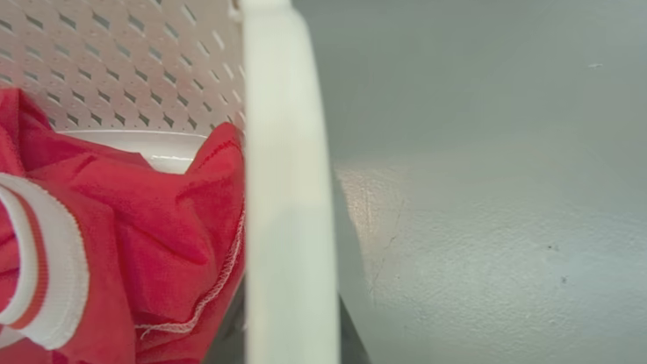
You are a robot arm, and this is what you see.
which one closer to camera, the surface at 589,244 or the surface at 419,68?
the surface at 589,244
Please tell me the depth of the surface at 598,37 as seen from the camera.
around 0.195 m
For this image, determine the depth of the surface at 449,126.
around 0.192 m
